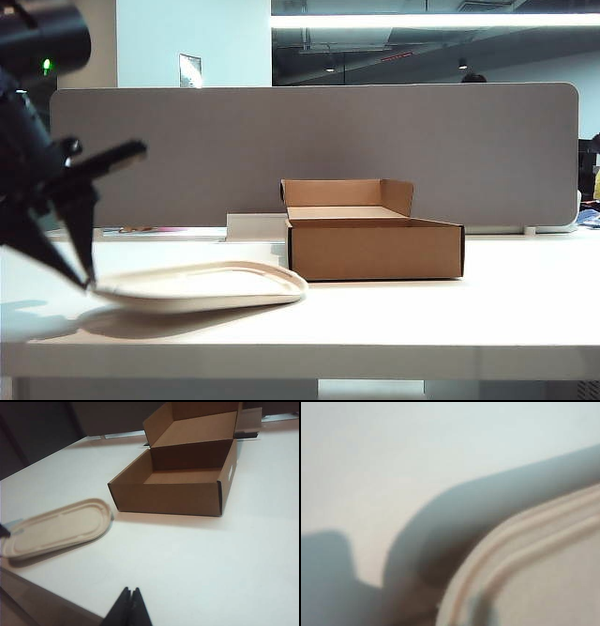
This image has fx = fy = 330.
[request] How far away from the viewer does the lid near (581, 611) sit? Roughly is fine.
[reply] 0.15 metres.
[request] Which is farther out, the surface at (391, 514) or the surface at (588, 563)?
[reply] The surface at (588, 563).
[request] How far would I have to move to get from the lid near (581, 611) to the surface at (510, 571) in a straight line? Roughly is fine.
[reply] 0.05 metres.
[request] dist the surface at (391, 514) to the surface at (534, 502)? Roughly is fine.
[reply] 0.06 metres.
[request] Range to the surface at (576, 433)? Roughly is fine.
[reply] 0.15 metres.
